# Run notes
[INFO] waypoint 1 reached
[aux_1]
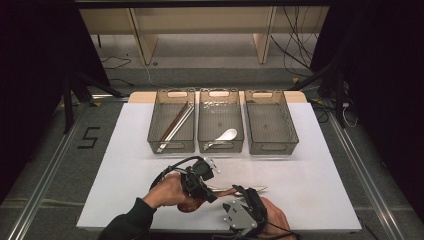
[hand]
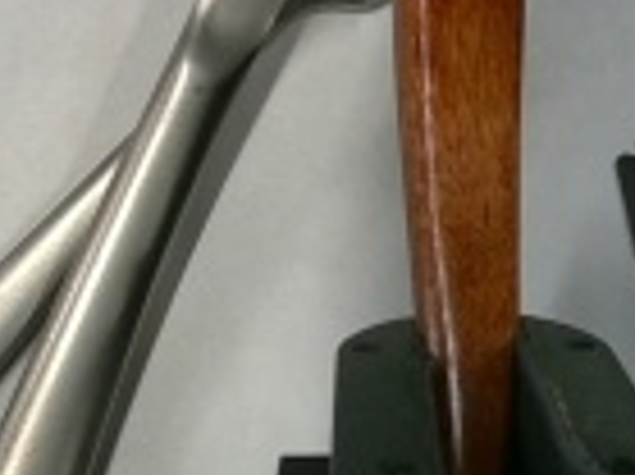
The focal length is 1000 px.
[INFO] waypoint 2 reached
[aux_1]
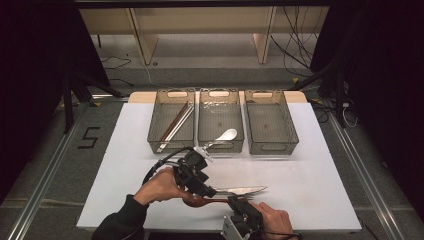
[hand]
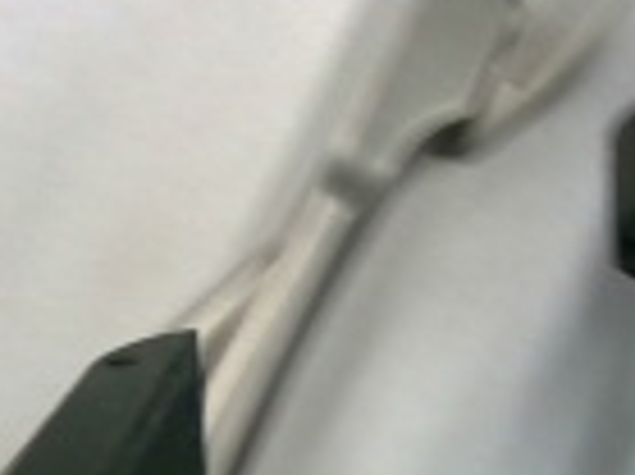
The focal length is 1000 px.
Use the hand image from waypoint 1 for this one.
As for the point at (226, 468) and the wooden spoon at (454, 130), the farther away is the point at (226, 468).
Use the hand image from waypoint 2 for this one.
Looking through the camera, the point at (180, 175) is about 203 millimeters away.
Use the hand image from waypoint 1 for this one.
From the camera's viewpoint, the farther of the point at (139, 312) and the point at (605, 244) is the point at (605, 244).
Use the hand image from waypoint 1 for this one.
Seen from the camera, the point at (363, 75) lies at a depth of 171 millimeters.
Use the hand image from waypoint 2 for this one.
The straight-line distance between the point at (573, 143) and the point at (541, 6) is 33 millimeters.
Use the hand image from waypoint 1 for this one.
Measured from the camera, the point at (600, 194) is 177 millimeters away.
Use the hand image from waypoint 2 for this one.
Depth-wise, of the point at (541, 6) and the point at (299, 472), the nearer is the point at (299, 472).
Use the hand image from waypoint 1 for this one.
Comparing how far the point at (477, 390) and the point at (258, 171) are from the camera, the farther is the point at (258, 171).
